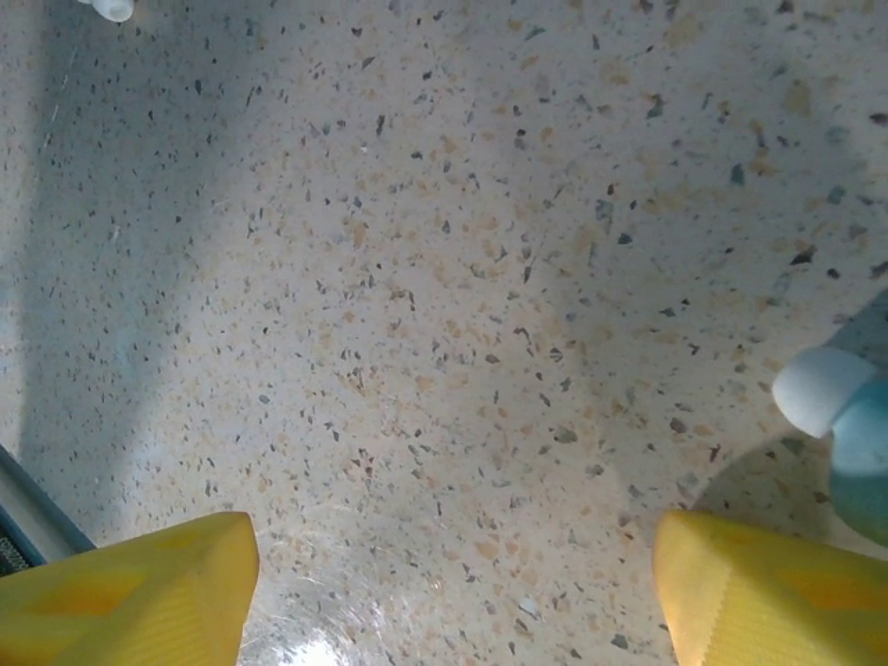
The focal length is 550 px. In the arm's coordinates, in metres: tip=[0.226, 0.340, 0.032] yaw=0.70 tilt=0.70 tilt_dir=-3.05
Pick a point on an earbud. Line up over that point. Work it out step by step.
Earbud: pixel (833, 396)
Going straight down, the gripper lands at: (514, 500)
Gap right in the image ≈ 0.052 m
Gap up in the image ≈ 0.028 m
Image right, in the arm's axes = (cos(yaw), sin(yaw)) = (cos(0.70), sin(0.70)) = (0.765, 0.644)
Image up, in the arm's axes = (-sin(yaw), cos(yaw)) = (-0.644, 0.765)
Move = gap right × image right + gap up × image up = 0.052 × (0.765, 0.644) + 0.028 × (-0.644, 0.765) = (0.022, 0.055) m
New position = tip + move = (0.226, 0.340) + (0.022, 0.055) = (0.248, 0.395) m
Length of the move = √(0.022² + 0.055²) = 0.059 m
Already lined up (within 0.02 m)? 0.059 ≥ 0.02, so no
